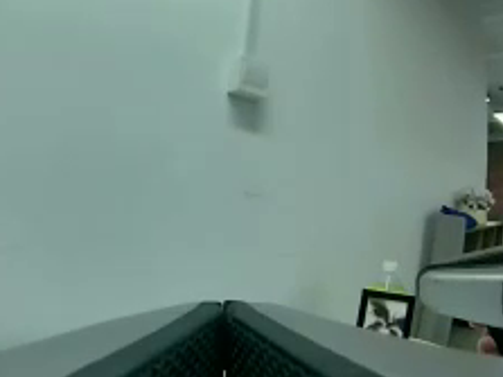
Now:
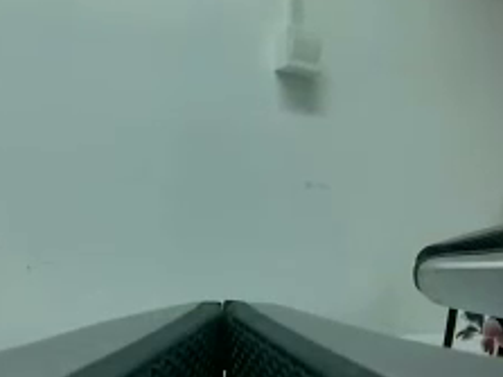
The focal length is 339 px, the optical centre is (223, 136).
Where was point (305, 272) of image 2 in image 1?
[239, 269]
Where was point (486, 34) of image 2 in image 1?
[418, 72]
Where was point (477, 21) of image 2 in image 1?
[411, 60]
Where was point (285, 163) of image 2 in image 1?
[228, 172]
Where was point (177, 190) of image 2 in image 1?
[132, 189]
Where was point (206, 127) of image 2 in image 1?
[163, 135]
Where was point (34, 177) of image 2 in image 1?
[6, 167]
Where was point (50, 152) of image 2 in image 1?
[23, 146]
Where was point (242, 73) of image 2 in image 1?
[198, 90]
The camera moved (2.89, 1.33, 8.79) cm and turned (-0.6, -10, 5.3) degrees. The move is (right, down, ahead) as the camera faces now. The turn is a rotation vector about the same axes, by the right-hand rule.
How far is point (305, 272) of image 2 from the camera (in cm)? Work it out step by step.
In image 1: (239, 269)
Lens distortion: too large to triangulate
Estimated depth ≈ 68.2 cm
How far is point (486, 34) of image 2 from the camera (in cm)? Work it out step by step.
In image 1: (418, 72)
Lens distortion: too large to triangulate
Estimated depth ≈ 108.7 cm
